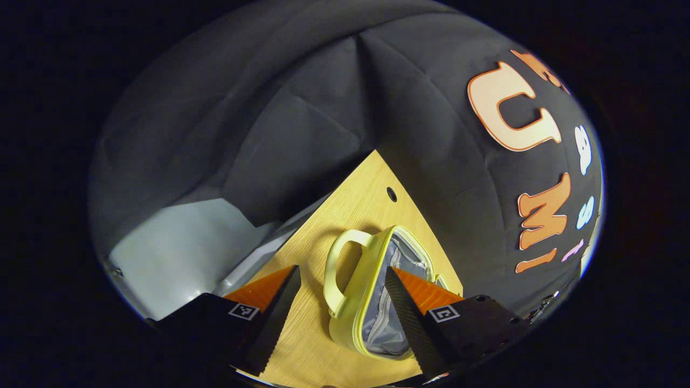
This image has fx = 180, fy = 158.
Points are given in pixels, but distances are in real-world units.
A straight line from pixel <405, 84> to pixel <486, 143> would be 14 inches long.
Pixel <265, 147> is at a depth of 25 inches.
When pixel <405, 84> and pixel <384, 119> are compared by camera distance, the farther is pixel <384, 119>.
